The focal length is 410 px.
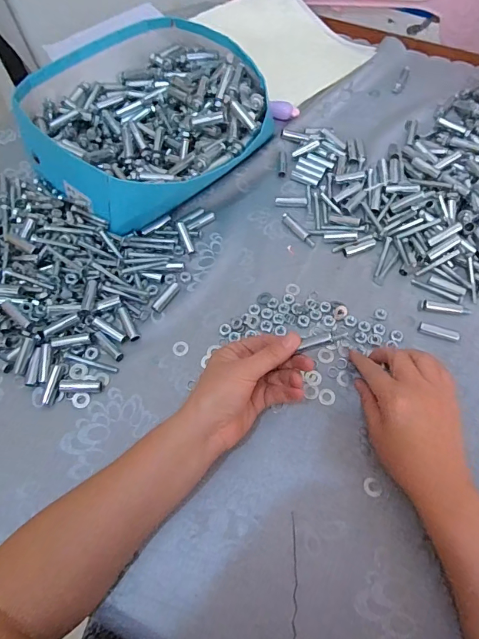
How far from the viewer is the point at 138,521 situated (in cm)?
31.5

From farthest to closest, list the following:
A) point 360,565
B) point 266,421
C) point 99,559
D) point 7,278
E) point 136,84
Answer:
point 136,84, point 7,278, point 266,421, point 360,565, point 99,559

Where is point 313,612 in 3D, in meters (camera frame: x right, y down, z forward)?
(0.060, 0.234, 0.331)

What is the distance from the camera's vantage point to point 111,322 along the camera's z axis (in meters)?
0.451

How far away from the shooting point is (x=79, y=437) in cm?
39.6

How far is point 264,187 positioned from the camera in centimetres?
54.0

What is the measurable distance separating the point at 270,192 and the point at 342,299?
0.580ft

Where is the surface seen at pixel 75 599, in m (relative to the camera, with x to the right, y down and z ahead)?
(-0.118, 0.202, 0.299)

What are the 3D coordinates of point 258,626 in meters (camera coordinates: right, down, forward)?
(0.015, 0.243, 0.327)

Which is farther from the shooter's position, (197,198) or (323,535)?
(197,198)

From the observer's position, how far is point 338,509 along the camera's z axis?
1.199ft

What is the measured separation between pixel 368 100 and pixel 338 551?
0.597 metres

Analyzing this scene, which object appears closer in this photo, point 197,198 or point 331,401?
point 331,401

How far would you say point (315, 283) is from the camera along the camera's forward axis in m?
0.473

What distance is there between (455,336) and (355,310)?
0.105 meters

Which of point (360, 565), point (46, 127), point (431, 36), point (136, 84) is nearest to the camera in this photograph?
point (360, 565)

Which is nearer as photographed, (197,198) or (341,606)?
(341,606)

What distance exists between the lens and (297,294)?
0.465 metres

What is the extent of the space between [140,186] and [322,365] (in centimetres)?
26.4

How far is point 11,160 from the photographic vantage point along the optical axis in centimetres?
57.0

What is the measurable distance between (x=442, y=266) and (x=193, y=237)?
0.290m

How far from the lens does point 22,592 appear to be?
0.934 ft

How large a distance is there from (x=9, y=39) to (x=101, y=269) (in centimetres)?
98.6
